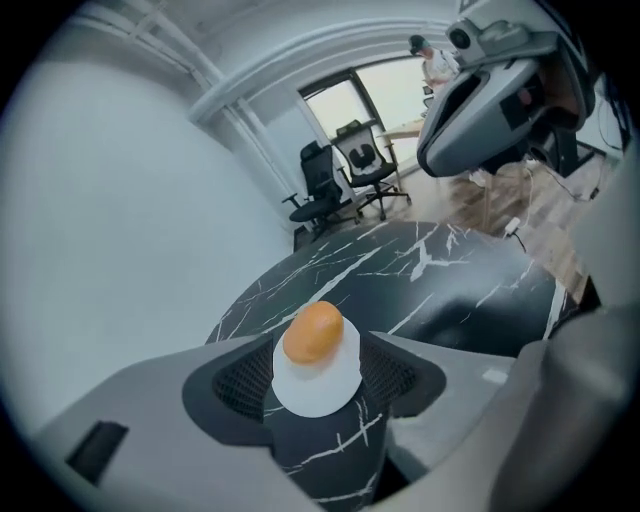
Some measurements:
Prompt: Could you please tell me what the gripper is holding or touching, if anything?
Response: The gripper's jaws are around a white round piece with an orange, egg-shaped object on it, though it is hard to tell whether they are firmly gripping it.

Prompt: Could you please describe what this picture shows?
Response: A fisheye view shows a gripper over a dark, white-veined tabletop with a rounded orange object on a white round piece between its jaws, while office chairs, a person in a cap and another piece of robotic equipment appear beyond.

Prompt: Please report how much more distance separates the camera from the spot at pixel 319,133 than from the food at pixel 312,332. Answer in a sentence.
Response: The spot at pixel 319,133 sits deeper in the scene than the food at pixel 312,332, by 146.6 cm.

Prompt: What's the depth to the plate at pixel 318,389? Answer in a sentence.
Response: The camera depth at the plate at pixel 318,389 is 15.7 cm.

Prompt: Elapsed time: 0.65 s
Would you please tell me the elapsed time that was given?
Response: The elapsed time given is 0.65 s.

